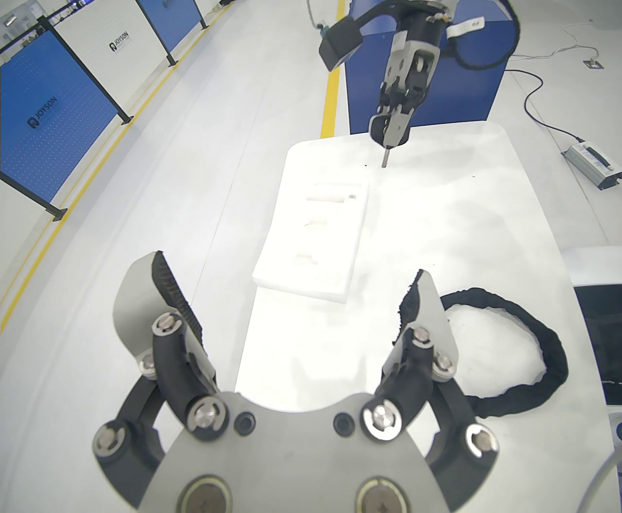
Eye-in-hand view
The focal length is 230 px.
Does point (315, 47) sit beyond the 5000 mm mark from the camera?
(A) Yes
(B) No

(B) No

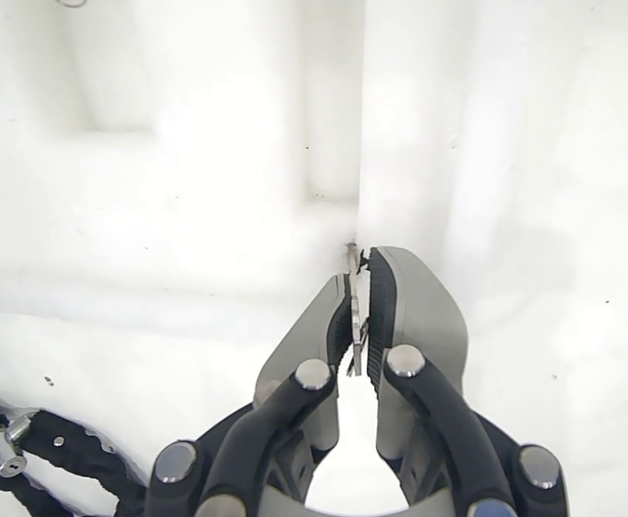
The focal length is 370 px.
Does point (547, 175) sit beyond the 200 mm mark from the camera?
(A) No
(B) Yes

(A) No

